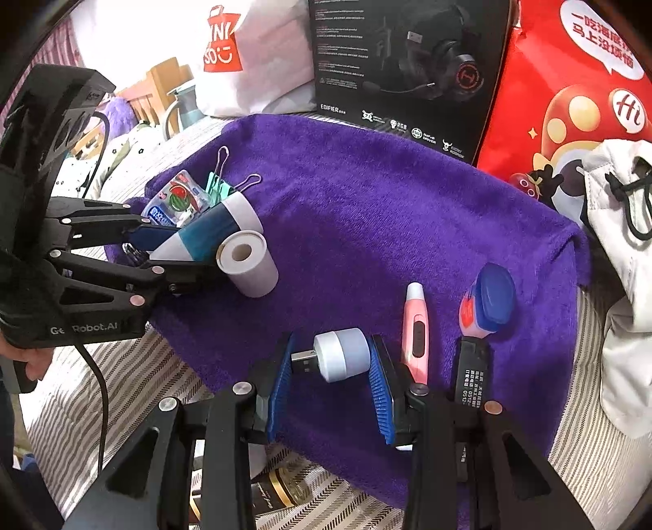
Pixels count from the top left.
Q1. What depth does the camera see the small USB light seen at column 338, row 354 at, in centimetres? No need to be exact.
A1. Approximately 10cm

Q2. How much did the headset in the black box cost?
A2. Can't tell from the photo.

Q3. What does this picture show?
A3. A hand-held gripper reaches over a purple towel scattered with small household items on a striped bed cover, with bags and a headset box behind.

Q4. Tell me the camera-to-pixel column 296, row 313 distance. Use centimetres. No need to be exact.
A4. Approximately 14cm

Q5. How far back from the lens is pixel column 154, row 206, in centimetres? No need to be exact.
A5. Approximately 15cm

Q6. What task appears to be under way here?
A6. A hand-held gripper seems to be picking up a small white bulb-shaped item from a purple towel.

